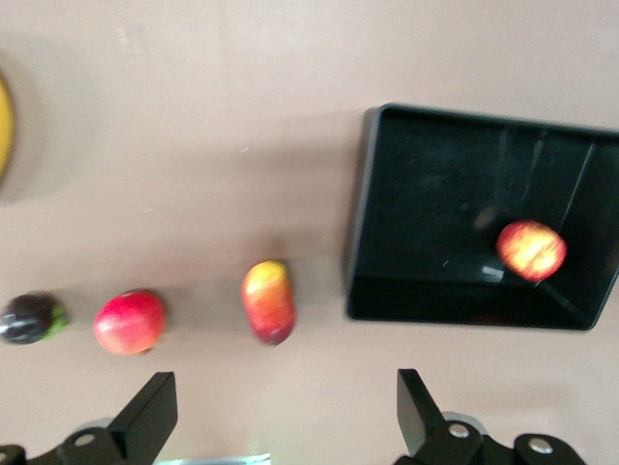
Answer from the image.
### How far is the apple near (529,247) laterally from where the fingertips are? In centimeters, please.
Right 27.7 centimeters.

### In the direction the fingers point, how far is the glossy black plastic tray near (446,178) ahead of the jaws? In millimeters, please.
328 millimeters.

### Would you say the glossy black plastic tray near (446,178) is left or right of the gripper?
Right.

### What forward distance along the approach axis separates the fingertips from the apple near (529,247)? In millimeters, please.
298 millimeters.

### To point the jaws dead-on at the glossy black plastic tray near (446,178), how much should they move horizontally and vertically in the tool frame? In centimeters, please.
Right 18.2 centimeters / up 10.8 centimeters.

